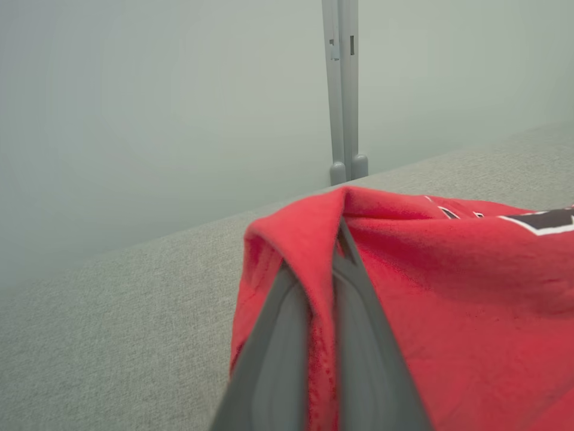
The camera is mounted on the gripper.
### What's the length of the vector from the surface at (147, 349) to the surface at (390, 77)?
1. 39.3 centimeters 2. 107.2 centimeters 3. 64.9 centimeters
3

### In terms of depth, which comes first from the camera: the surface at (161, 266) or the surface at (442, 48)?
1. the surface at (442, 48) 2. the surface at (161, 266)
2

### Distance of the surface at (390, 77) from camera < 100 centimeters?
1. Yes 2. No
1

### Checking: how far is the surface at (176, 38) from the surface at (442, 48)?
1. 100.5 centimeters 2. 54.7 centimeters
2

### farther from camera: the surface at (202, 76) than the surface at (388, 125)?
1. Yes 2. No
2

### How far off is the surface at (147, 349) from whoever took this picture?
1. 22.9 centimeters 2. 100.7 centimeters 3. 48.1 centimeters
1

### Straight-line distance, the surface at (202, 76) to the surface at (388, 125)?
1. 67.7 centimeters 2. 108.0 centimeters 3. 42.4 centimeters 4. 172.2 centimeters
3

### How far off is the surface at (176, 38) from whoever took this picture?
1. 47.5 centimeters 2. 23.7 centimeters 3. 16.7 centimeters 4. 33.5 centimeters
1

